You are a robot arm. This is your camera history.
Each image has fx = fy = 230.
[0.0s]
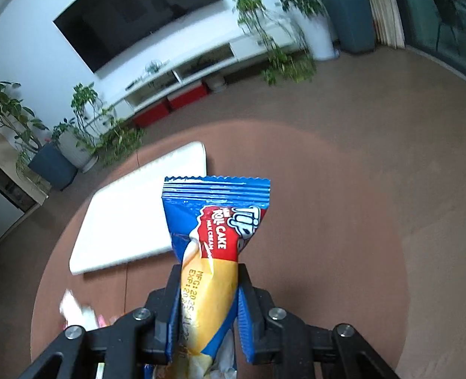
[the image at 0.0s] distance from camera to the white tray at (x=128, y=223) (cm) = 33.8
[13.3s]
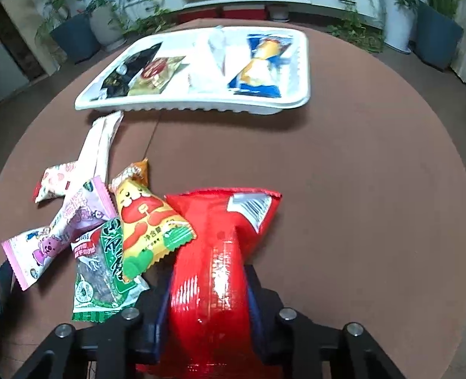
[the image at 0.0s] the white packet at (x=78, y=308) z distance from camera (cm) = 25.5
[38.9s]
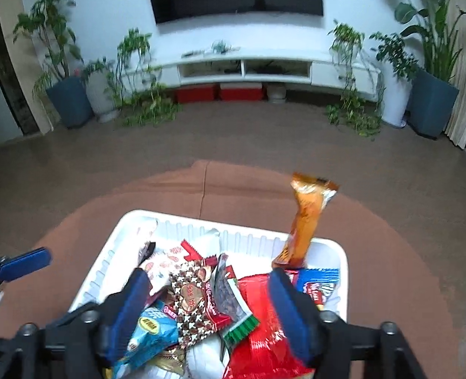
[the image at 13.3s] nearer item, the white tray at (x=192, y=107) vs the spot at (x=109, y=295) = spot at (x=109, y=295)
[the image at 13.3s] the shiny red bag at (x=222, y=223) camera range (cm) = 11.2
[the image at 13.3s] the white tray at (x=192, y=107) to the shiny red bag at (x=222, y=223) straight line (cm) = 15.1
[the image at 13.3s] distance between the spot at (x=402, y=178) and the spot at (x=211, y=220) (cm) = 16.6
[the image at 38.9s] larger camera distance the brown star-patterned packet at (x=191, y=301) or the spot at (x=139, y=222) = spot at (x=139, y=222)
